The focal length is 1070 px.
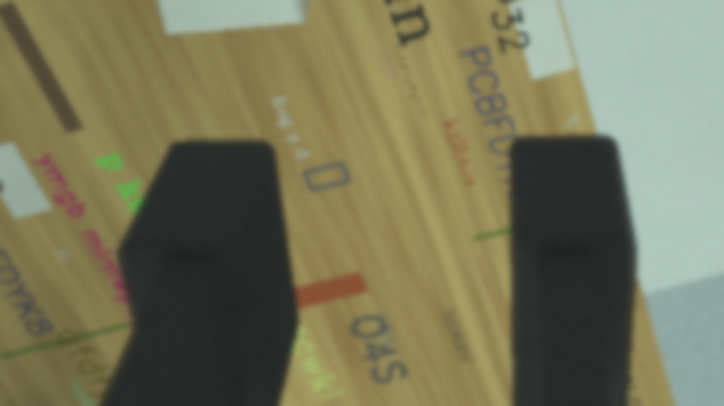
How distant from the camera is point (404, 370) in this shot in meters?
0.392

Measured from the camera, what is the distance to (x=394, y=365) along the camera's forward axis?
39.1 cm

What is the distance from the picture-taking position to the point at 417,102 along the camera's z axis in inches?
13.03

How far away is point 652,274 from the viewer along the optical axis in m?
0.360
